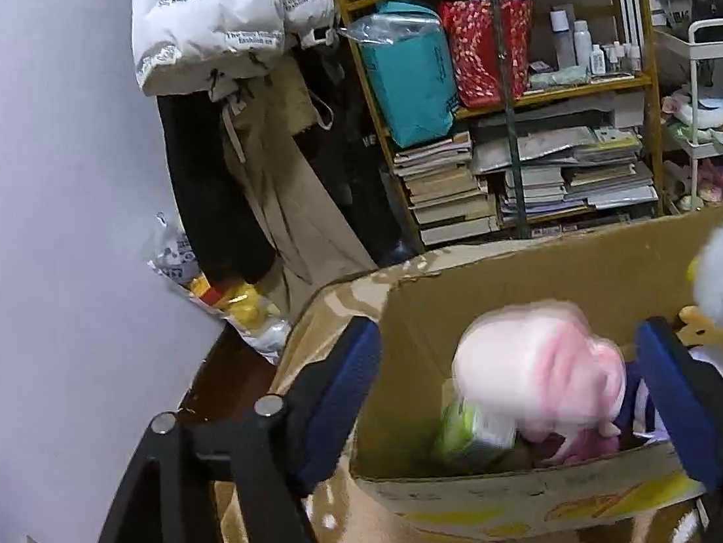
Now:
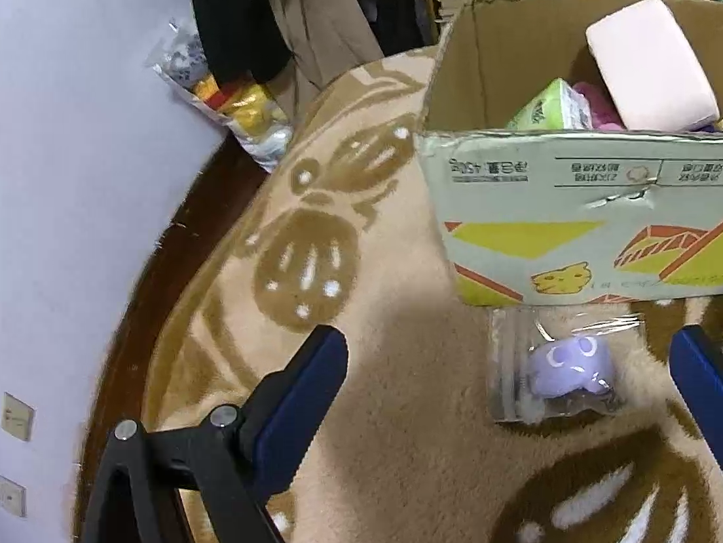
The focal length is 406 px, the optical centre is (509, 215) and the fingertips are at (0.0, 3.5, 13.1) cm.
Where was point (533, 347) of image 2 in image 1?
out of view
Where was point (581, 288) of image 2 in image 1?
[525, 531]
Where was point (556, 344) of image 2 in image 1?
out of view
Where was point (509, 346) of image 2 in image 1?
out of view
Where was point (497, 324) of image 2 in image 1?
out of view
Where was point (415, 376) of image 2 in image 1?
out of view
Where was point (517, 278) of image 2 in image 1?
[469, 532]
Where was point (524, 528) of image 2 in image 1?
out of view
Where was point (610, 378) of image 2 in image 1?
out of view
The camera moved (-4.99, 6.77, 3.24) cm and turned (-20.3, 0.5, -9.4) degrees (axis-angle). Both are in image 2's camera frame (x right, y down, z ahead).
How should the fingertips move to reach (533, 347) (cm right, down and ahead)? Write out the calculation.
In image 1: out of view, so can't triangulate
Depth by eye ≈ 19.2 cm
Right of the camera ≈ 1.2 cm
Down from the camera ≈ 6.5 cm
Offset = (right, down, depth) − fingertips = (1.2, 6.5, 19.2) − (0.0, 3.5, 13.1) = (1.2, 3.0, 6.1) cm
Between the fingers? no
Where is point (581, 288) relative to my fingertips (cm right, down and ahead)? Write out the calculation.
In image 1: (525, 531)
Lens distortion: too large to triangulate
Depth by eye ≈ 18.8 cm
Right of the camera = (x − centre x) × depth / focal length = (581 − 509) × 18.8 / 406 = 3.3 cm
Down from the camera = (y − centre y) × depth / focal length = (288 − 215) × 18.8 / 406 = 3.4 cm
Offset = (right, down, depth) − fingertips = (3.3, 3.4, 18.8) − (0.0, 3.5, 13.1) = (3.3, -0.1, 5.7) cm
Between the fingers? no
